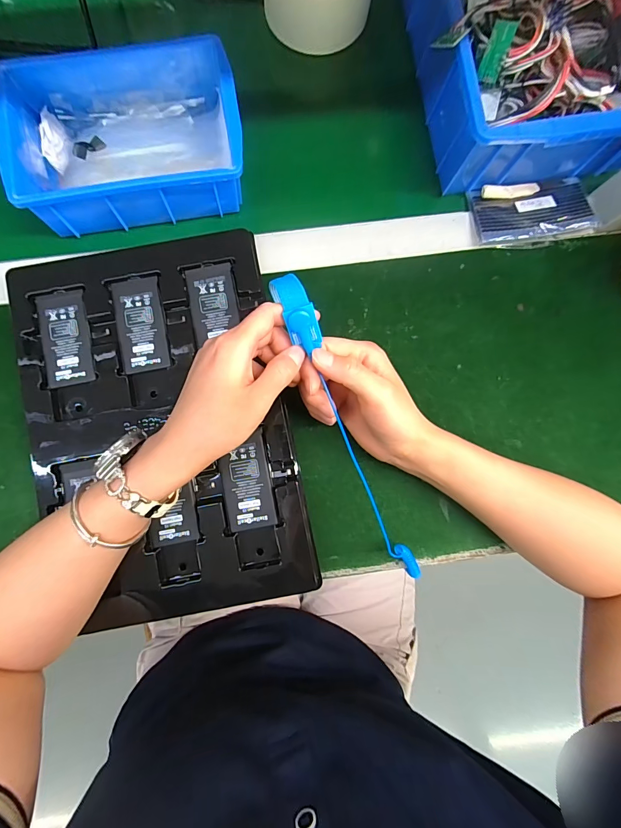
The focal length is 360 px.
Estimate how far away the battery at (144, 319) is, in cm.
33.4
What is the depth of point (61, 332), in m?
0.330
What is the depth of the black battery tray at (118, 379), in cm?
33.5
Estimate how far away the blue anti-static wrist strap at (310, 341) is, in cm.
29.6
